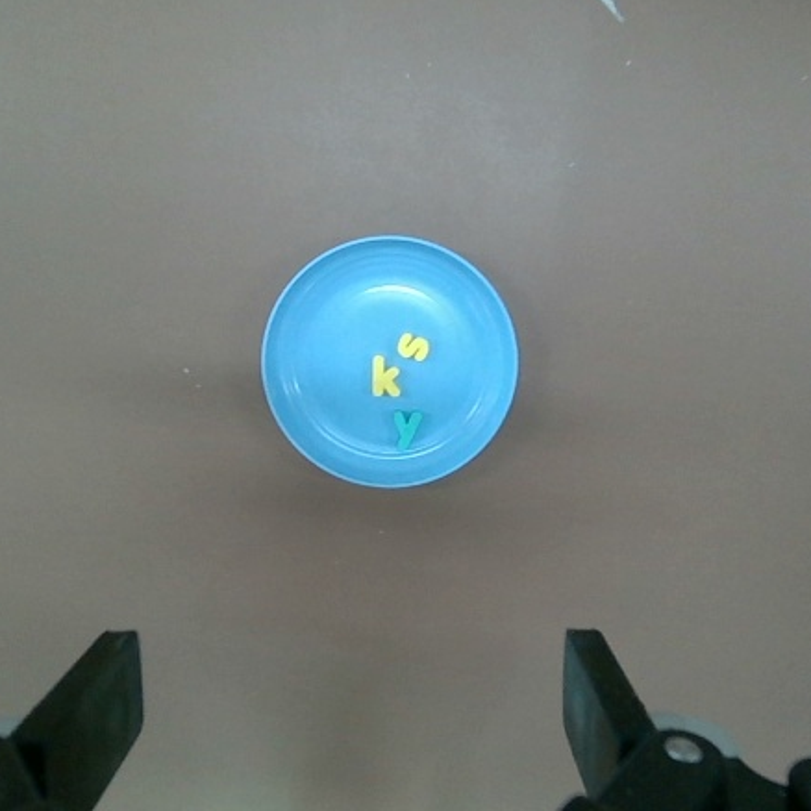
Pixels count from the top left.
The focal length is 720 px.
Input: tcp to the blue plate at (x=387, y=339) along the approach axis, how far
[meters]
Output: 0.41
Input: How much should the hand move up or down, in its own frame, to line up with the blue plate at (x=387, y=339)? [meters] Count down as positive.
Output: -0.05
